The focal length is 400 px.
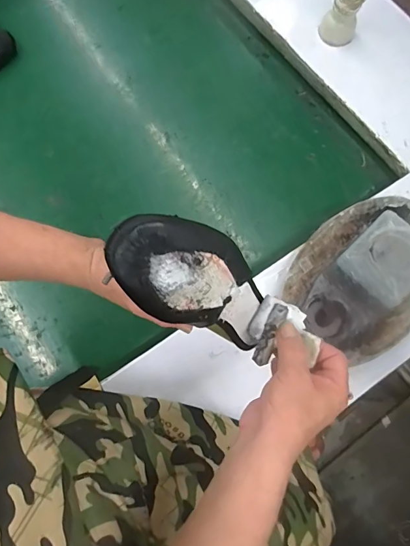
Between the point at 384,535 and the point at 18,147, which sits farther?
the point at 384,535

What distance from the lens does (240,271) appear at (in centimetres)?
35.2

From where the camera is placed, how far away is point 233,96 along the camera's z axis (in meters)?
0.855

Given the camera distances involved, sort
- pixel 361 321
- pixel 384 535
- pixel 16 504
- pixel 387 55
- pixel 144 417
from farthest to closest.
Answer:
pixel 384 535, pixel 387 55, pixel 361 321, pixel 144 417, pixel 16 504

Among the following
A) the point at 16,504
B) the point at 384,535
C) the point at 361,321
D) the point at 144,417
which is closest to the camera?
the point at 16,504

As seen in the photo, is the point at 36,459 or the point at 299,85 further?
the point at 299,85

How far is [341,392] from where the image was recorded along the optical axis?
35.9cm

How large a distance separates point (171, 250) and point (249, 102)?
2.187ft

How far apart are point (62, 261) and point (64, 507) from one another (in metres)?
0.211

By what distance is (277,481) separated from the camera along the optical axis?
0.318 metres

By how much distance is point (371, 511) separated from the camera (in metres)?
1.284

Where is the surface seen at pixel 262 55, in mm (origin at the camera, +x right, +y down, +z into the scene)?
(121, -468, 871)

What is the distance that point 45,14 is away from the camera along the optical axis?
874mm

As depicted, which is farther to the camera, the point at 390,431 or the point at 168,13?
the point at 390,431

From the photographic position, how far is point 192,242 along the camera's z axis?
292 millimetres

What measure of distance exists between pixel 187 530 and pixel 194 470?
130mm

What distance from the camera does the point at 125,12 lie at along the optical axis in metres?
0.873

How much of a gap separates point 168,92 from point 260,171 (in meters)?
0.286

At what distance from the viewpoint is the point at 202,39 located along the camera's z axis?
0.887 metres

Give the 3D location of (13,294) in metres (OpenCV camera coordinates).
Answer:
(-0.334, 0.038, 0.676)

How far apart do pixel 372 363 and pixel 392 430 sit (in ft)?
3.079

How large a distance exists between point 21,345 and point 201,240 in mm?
502

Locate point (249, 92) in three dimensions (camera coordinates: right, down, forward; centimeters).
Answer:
(9.3, -38.1, 85.1)
